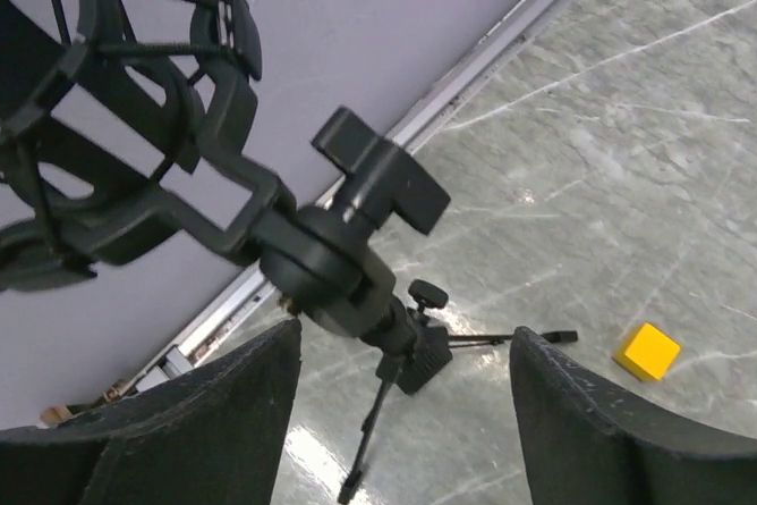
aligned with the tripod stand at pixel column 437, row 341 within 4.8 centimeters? No.
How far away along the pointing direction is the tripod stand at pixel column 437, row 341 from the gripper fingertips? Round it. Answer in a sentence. The remaining forward travel before the fingers are even with the tripod stand at pixel column 437, row 341 is 0.05 meters.
